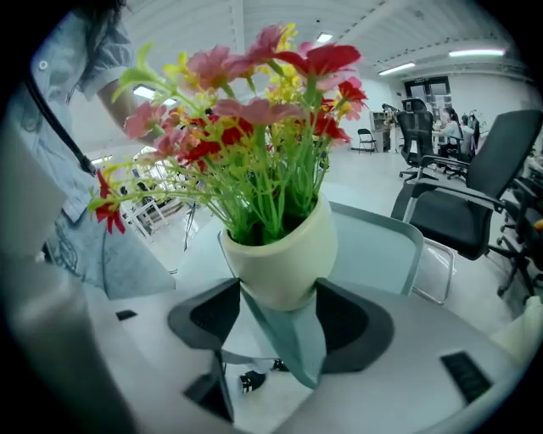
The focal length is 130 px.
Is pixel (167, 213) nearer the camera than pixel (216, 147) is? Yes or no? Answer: no
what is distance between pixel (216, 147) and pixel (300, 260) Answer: 85 millimetres
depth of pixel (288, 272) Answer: 79 millimetres
